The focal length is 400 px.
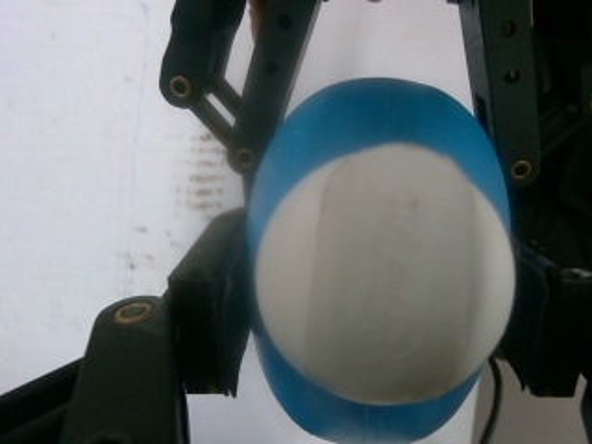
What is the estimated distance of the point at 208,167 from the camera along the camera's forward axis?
335 mm

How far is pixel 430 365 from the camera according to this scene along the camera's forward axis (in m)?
0.064

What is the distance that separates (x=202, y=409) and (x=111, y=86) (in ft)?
0.918

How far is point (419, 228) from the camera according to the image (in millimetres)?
60

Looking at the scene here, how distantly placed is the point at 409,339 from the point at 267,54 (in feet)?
0.222

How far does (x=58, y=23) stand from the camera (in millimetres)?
350

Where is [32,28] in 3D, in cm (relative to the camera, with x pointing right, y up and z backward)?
(-22.1, 16.3, -35.3)

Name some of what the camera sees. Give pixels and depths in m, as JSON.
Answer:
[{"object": "white cap", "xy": [383, 278], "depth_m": 0.061}]

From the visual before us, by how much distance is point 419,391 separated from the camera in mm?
65

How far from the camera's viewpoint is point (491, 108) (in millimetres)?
89

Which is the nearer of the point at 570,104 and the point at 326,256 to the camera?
the point at 326,256

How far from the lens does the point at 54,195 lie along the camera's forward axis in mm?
353

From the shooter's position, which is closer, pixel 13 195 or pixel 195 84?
pixel 195 84

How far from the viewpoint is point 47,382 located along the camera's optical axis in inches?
2.58

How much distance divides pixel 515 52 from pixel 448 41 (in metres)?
0.262

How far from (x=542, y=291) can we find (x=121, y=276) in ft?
1.112

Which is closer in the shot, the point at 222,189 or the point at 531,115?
the point at 531,115

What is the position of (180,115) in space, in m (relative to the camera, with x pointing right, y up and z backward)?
(-0.094, 0.087, -0.338)
